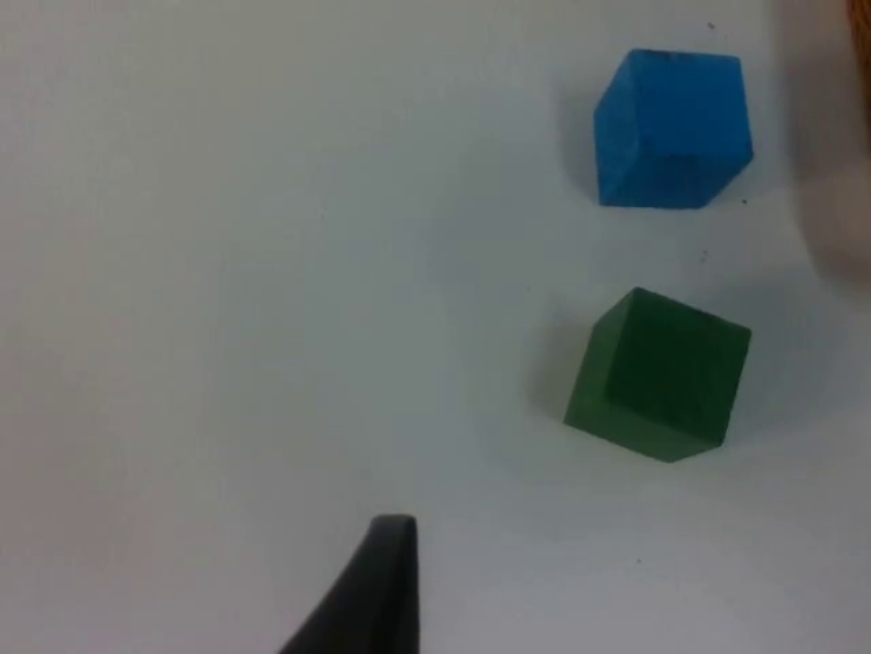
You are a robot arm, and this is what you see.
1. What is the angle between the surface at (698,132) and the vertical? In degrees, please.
89
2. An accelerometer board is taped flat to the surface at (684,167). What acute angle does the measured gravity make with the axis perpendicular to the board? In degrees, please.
87
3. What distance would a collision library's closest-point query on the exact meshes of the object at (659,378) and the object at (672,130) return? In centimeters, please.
5.8
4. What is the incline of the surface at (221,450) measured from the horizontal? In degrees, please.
0
